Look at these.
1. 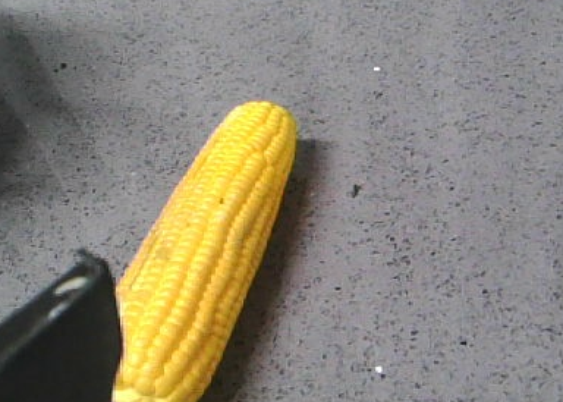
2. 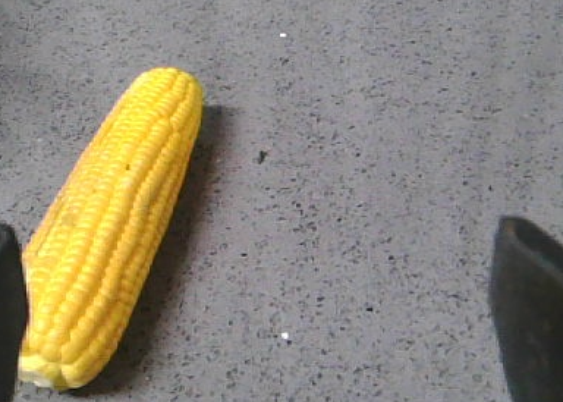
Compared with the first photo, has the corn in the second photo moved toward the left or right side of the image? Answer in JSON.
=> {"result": "left"}
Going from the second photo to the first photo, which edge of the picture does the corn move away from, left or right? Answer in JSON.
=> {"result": "left"}
